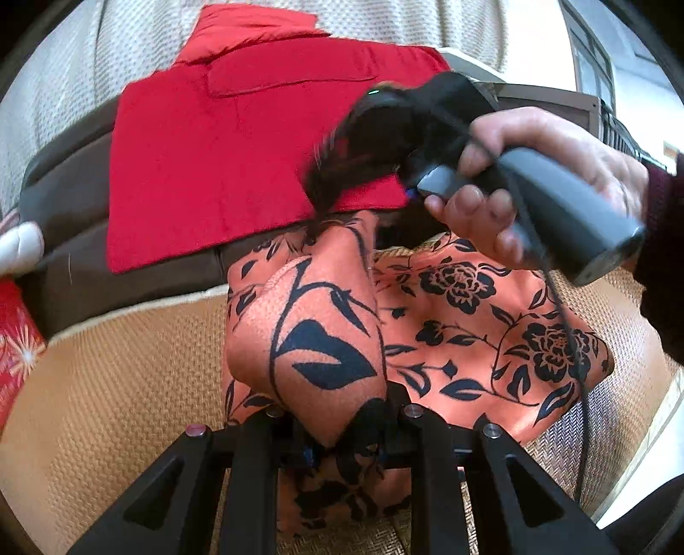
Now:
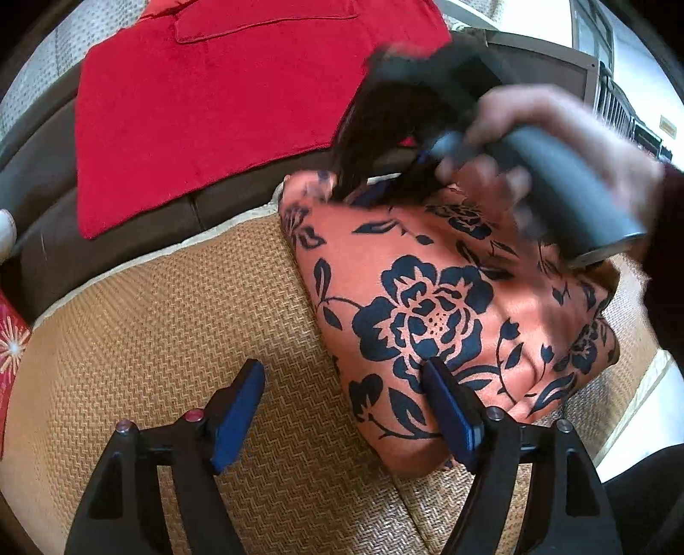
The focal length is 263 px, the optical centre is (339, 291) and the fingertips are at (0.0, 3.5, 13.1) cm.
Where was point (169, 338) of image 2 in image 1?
[188, 379]
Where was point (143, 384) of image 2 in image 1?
[158, 417]
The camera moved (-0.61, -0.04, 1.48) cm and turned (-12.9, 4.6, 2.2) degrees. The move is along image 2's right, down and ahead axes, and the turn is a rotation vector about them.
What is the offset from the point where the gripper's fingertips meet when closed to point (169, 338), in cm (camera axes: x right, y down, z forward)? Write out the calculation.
Same point in image 1: (188, 379)
Lens distortion: too large to triangulate
Estimated depth ≈ 21.0 cm
Right of the camera ≈ -16.2 cm
Down from the camera ≈ 4.5 cm
From the fingertips = (right, down, depth) - fingertips = (-16.2, 4.5, 21.0) - (0.0, 3.5, 13.1) = (-16.2, 1.0, 7.9) cm
Would closing now pinch that exact spot? no
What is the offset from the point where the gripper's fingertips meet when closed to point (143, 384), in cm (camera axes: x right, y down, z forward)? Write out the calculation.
Same point in image 1: (158, 417)
Lens distortion: too large to triangulate
Estimated depth ≈ 17.3 cm
Right of the camera ≈ -17.3 cm
Down from the camera ≈ 8.3 cm
From the fingertips = (right, down, depth) - fingertips = (-17.3, 8.3, 17.3) - (0.0, 3.5, 13.1) = (-17.3, 4.8, 4.2) cm
Would closing now pinch that exact spot? no
